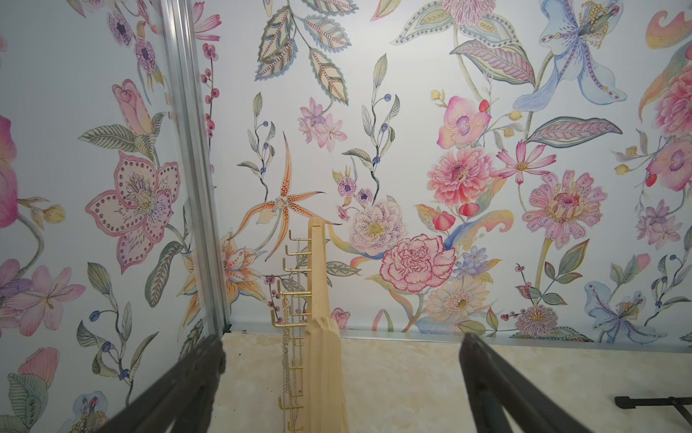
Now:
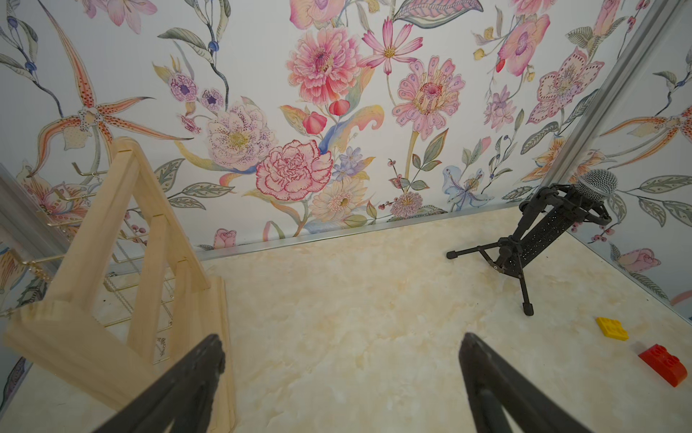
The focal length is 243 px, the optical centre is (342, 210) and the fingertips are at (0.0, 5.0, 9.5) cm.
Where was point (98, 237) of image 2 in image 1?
[323, 282]
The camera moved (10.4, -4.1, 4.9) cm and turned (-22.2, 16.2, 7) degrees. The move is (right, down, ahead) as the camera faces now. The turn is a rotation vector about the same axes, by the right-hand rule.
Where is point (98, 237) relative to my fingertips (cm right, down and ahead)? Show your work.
Same point in image 1: (323, 282)
Lens distortion: small
Corrected for the turn = (323, 282) rotated by (22.2, -16.2, -7) degrees = (255, 193)
Disparity in x = 255 - 98 = 157 px
Pixels from centre = 255 - 342 = -87 px
Depth = (focal length · move right - pixels from centre · move ahead) / disparity = (243 · 10.4 - (-87) · 4.9) / 157 = (2527.2 - (-426.3)) / 157 = 2953.5 / 157 = 18.8 cm
Right of the camera = (x - centre x) · depth / focal length = (98 - 342) · 18.8 / 243 = -18.9 cm
Down from the camera = (y - centre y) · depth / focal length = (237 - 210) · 18.8 / 243 = 2.1 cm
Offset = (right, down, depth) - fingertips = (-18.9, 2.1, 18.8) - (0.0, 5.0, 9.5) = (-18.9, -2.9, 9.3) cm
Between the fingers? no
